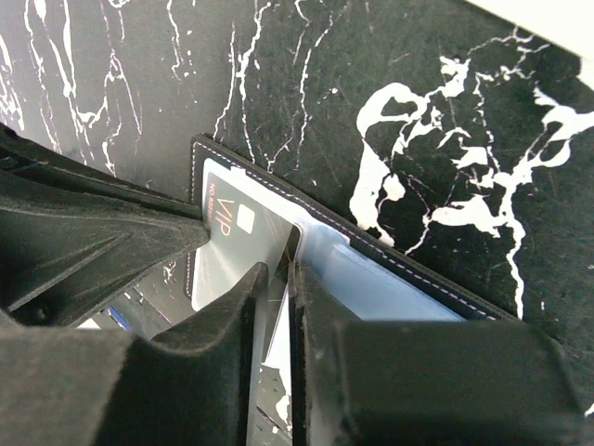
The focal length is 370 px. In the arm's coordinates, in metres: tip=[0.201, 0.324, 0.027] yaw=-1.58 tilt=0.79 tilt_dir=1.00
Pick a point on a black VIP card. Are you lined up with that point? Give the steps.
Black VIP card: at (248, 234)
Spot straight below the gripper: (292, 258)
Error right in the image ~ -0.025 m
Error up in the image ~ 0.003 m
Image right, in the arm's axes = (cos(yaw), sin(yaw)) = (cos(-1.58), sin(-1.58)) = (-0.009, -1.000)
Image up, in the arm's axes = (-sin(yaw), cos(yaw)) = (1.000, -0.009)
Move = error right * image right + error up * image up = -0.025 * (-0.009, -1.000) + 0.003 * (1.000, -0.009) = (0.003, 0.025) m
Goal = tip + move = (0.201, 0.324) + (0.003, 0.025) = (0.204, 0.349) m
Distance to move = sqrt(0.003**2 + 0.025**2) = 0.025 m
Lined up (within 0.02 m)? 0.025 >= 0.02, so no
